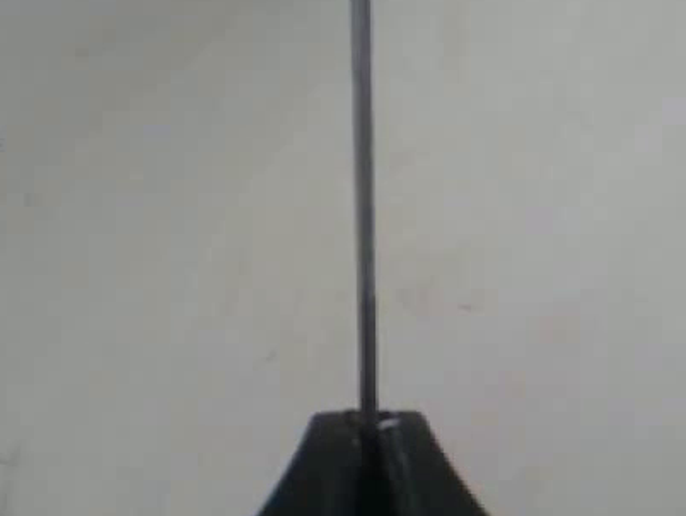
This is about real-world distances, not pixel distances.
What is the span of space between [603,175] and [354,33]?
74 millimetres

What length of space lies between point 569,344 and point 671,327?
27 mm

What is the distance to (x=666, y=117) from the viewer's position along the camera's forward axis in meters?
0.214

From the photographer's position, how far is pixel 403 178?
219 millimetres

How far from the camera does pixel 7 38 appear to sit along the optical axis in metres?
0.220

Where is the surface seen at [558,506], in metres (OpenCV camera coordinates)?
(0.058, 0.067, 0.226)

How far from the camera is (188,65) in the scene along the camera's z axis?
0.219 metres

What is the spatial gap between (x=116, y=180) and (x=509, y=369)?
0.378 ft

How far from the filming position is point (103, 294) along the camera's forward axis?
0.742 feet

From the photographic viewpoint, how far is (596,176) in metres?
0.216

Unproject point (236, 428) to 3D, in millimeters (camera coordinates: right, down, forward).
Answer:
(-29, 46, 228)

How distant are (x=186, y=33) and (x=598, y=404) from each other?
14.5cm

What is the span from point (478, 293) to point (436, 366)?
0.89 inches

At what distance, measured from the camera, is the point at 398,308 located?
0.223 meters

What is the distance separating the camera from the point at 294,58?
21.7 cm

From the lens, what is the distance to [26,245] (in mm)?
226

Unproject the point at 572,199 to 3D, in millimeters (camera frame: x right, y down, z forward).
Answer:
(60, -15, 217)

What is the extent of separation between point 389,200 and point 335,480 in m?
0.132
